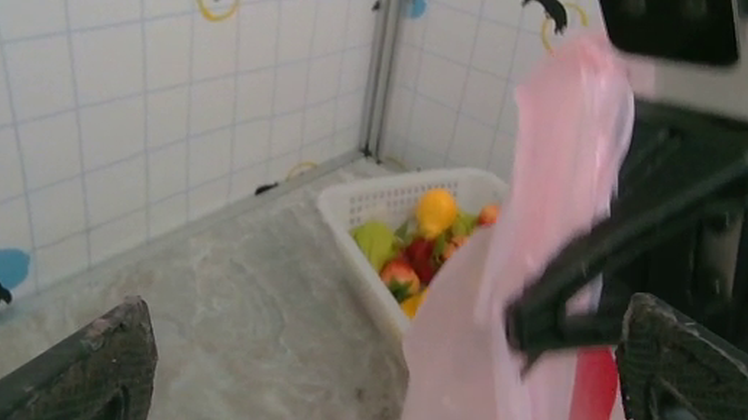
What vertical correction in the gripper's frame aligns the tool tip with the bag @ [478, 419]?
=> 6.6 cm down
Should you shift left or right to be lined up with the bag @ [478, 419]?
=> right
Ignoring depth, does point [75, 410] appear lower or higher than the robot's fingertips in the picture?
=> lower
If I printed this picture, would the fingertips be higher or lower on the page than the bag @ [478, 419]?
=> higher
